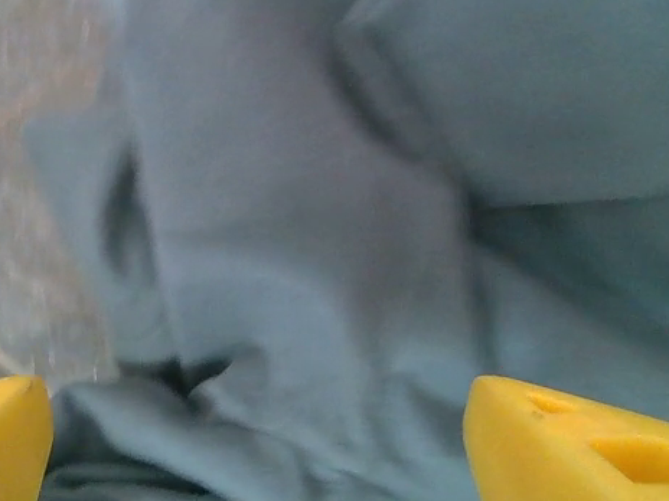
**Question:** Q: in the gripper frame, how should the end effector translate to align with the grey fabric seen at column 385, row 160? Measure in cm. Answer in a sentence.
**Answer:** The move is 3.6 centimetres right and 1.1 centimetres up.

